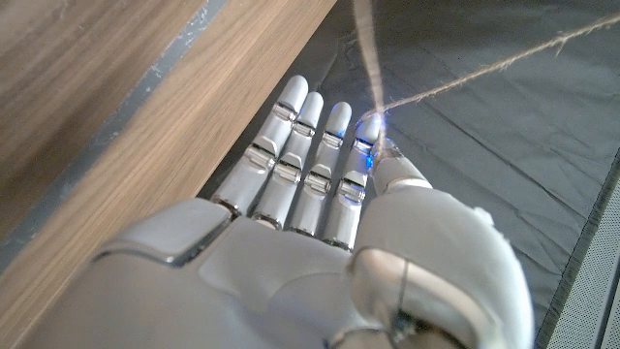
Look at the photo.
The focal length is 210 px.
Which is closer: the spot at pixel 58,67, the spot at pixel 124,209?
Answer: the spot at pixel 58,67
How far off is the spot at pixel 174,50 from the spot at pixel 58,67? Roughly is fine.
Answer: 9 cm
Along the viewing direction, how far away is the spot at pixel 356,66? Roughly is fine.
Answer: 50 cm
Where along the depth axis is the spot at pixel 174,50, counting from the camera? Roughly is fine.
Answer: 20 cm
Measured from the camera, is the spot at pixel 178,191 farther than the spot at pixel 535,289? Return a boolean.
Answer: false
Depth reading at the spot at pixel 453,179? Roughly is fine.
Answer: 51 cm
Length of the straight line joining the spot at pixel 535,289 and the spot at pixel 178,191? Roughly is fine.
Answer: 82 cm
